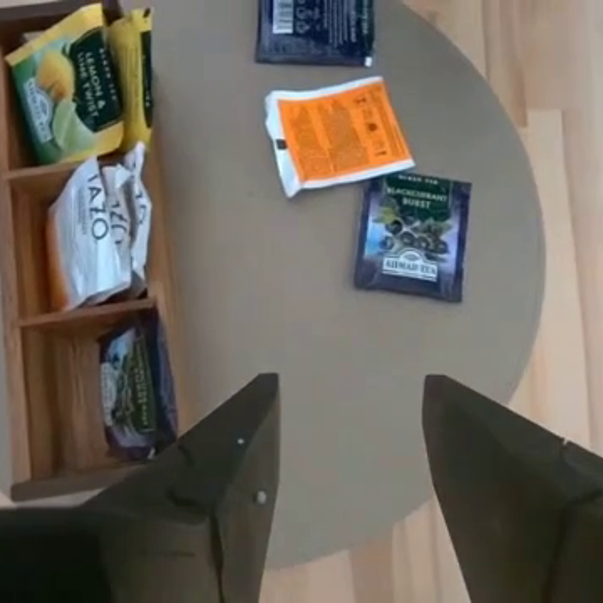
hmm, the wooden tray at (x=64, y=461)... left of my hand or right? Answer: Should be left.
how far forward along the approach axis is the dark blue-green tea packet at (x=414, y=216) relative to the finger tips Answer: 8.9 in or so.
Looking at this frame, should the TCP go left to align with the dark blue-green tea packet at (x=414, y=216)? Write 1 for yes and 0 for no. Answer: 0
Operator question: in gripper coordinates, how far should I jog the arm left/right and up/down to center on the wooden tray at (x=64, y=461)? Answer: Go 5.4 in to the left and 4.7 in down.
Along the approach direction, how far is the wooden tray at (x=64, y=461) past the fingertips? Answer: Around 5.5 in to go.
